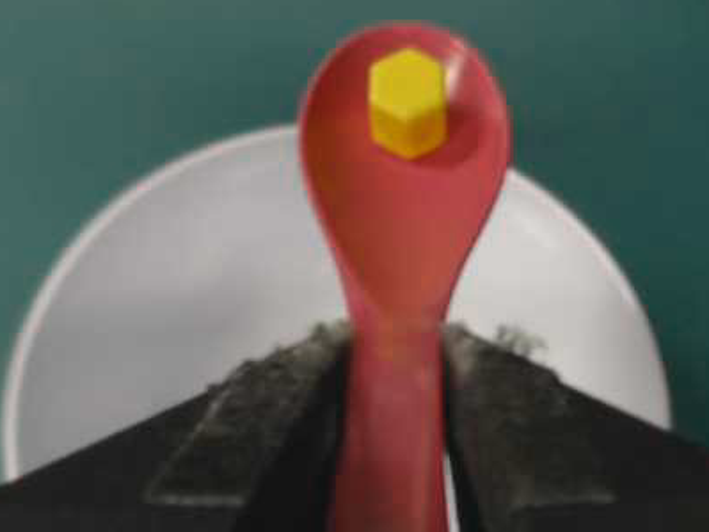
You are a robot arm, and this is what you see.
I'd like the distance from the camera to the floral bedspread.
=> I can't answer that: there isn't a floral bedspread in the photo.
Does the photo show a spoon? Yes or no?
=> yes
Give the pixel coordinates of the block.
=> (407, 102)
Do you see a bowl anywhere? Yes or no?
=> yes
